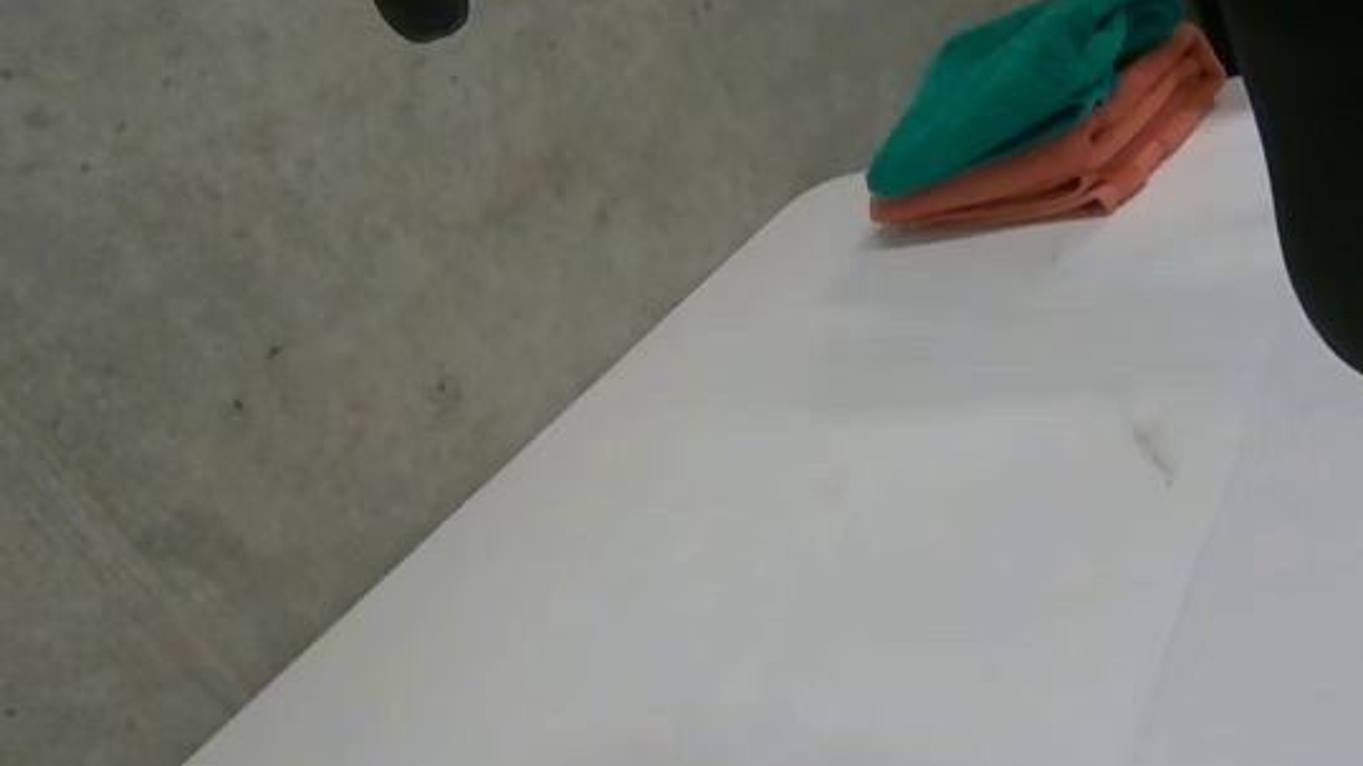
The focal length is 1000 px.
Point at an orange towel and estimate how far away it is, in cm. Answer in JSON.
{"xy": [1103, 160], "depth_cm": 61.7}
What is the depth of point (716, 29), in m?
0.975
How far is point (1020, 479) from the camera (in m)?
0.440
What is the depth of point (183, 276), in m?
0.612
